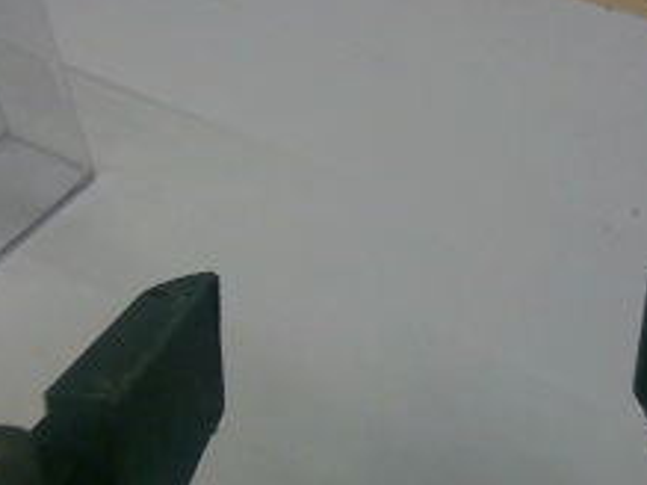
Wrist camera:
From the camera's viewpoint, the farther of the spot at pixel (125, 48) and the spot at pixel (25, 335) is the spot at pixel (125, 48).
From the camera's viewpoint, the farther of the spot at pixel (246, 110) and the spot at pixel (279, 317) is the spot at pixel (246, 110).
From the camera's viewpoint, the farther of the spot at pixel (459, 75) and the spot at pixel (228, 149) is the spot at pixel (459, 75).
